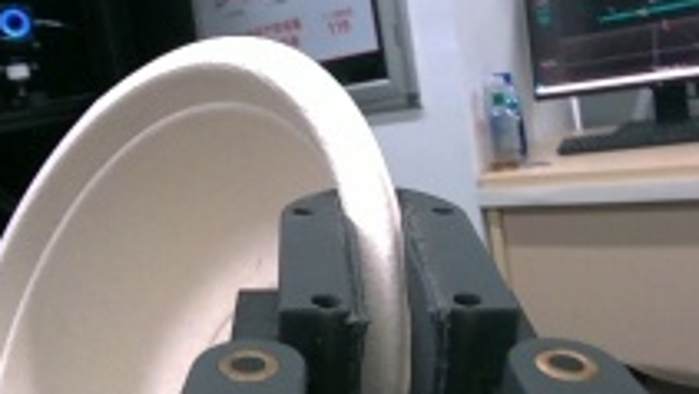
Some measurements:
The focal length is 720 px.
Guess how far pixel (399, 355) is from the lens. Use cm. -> 8.9 cm
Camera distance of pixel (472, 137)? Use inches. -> 60.4 in
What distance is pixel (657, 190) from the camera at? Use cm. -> 136.3 cm
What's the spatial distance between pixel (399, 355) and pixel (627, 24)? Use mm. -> 1767 mm
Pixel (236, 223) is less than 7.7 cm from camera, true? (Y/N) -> N
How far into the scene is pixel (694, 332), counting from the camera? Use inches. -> 55.4 in
